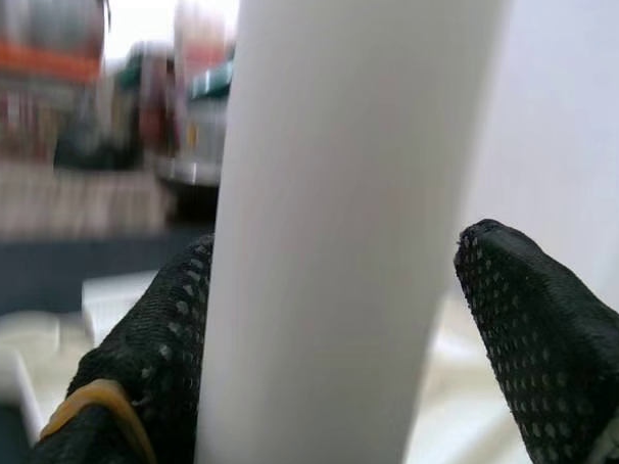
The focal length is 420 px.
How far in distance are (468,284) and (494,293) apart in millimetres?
11

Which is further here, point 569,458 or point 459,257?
point 459,257

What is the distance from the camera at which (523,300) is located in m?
0.069

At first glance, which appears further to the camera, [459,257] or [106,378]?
[459,257]

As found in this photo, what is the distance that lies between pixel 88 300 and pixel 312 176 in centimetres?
35.4

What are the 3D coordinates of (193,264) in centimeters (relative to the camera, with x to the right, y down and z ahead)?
(-2.1, 0.6, 7.5)

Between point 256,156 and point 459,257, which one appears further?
point 459,257

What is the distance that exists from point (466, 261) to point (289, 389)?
0.051 metres

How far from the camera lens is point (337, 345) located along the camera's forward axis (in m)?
0.057

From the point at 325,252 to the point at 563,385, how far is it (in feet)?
0.130

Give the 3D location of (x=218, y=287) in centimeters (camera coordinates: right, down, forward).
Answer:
(-1.3, 0.8, 6.1)

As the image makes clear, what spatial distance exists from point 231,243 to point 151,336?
0.018 meters

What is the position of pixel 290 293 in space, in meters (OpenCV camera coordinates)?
(-0.003, 0.008, 0.056)

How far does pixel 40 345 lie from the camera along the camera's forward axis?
0.339 metres

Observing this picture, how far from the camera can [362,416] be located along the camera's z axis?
0.200ft

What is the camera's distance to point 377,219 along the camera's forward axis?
57mm

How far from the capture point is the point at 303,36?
0.174ft

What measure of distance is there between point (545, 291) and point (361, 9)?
0.167 ft

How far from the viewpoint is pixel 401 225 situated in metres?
0.058

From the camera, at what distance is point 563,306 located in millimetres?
62

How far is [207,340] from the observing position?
62 millimetres
